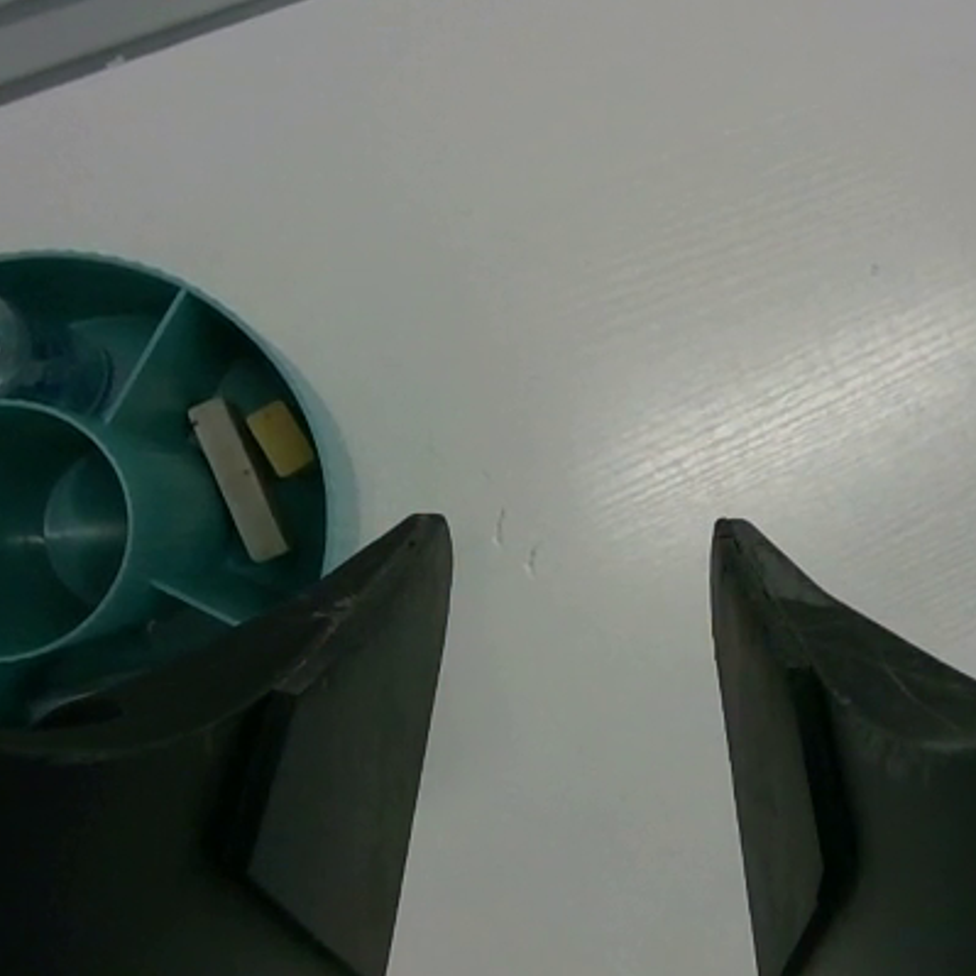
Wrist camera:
From the camera's view, which side of the white eraser at column 238, row 480, right or left, is farther from the gripper? left
If the gripper needs to retreat from the white eraser at column 238, row 480, does it go left or right from the camera's viewpoint? right
